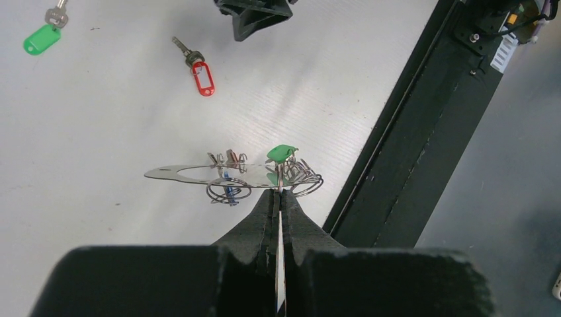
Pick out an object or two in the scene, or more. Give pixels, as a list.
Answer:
- thin grey metal wire keyring (162, 174)

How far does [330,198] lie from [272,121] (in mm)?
143

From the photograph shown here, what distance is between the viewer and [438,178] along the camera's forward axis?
18.16 inches

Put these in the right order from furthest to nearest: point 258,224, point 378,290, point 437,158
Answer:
point 437,158, point 258,224, point 378,290

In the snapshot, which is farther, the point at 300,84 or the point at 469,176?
the point at 469,176

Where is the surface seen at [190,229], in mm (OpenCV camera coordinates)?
(-132, 97, 403)

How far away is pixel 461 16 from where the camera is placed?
45.7cm

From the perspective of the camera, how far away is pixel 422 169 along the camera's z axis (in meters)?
0.456

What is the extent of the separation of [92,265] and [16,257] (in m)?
0.482

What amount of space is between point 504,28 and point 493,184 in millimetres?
263

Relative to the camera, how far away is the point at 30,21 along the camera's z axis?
365mm

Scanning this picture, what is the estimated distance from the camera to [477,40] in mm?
461

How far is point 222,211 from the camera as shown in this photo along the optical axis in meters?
0.409

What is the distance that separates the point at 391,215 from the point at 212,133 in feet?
0.985

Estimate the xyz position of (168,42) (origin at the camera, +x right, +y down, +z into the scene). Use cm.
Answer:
(-16.0, -16.3, 39.3)

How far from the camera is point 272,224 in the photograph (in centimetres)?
9.9

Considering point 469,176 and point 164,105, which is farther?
point 469,176

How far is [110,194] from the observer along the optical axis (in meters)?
0.385
